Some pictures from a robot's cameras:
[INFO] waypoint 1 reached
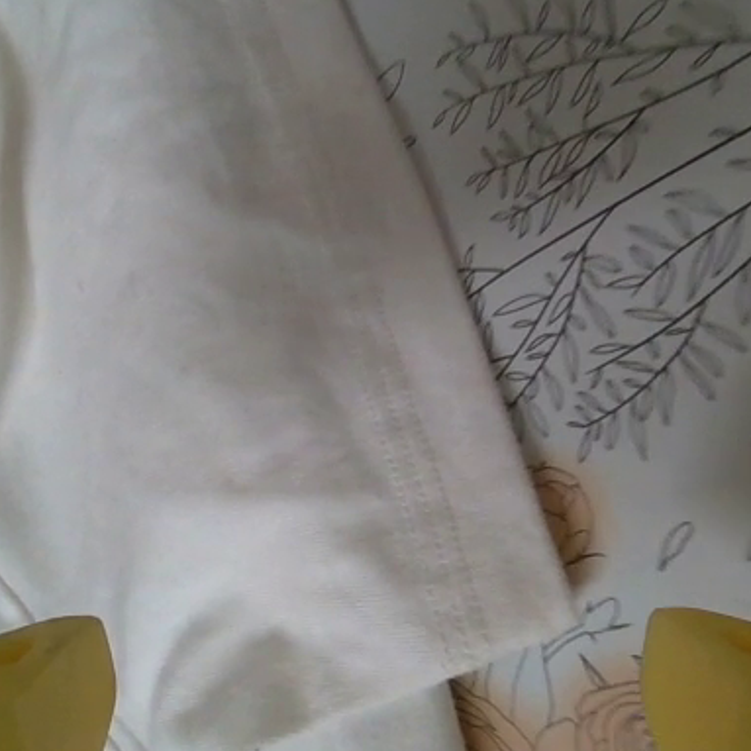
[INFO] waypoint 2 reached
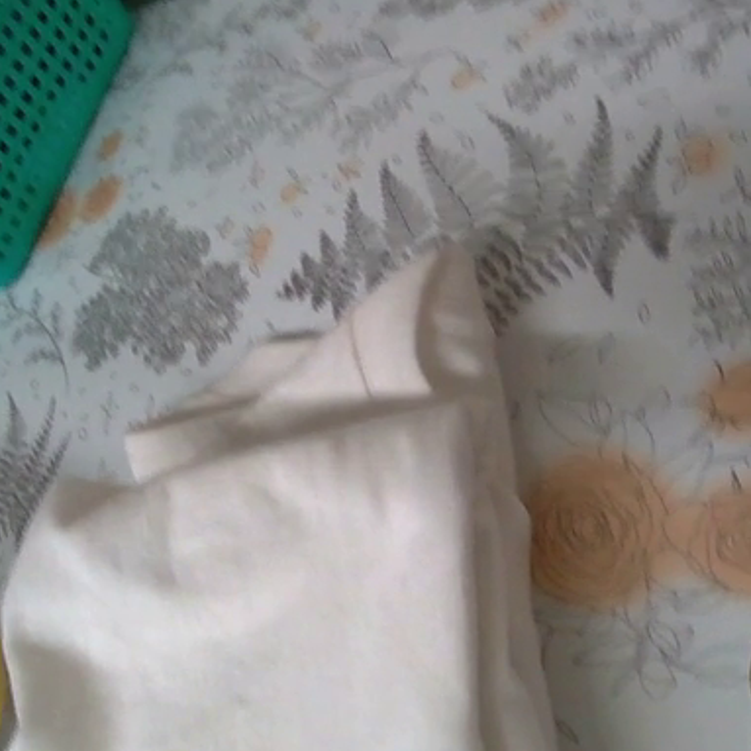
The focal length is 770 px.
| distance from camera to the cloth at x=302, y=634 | 7.7 inches |
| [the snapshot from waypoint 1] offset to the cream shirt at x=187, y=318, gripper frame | Left 1.5 inches; up 0.5 inches; forward 2.9 inches |
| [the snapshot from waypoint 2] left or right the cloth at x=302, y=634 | Left |
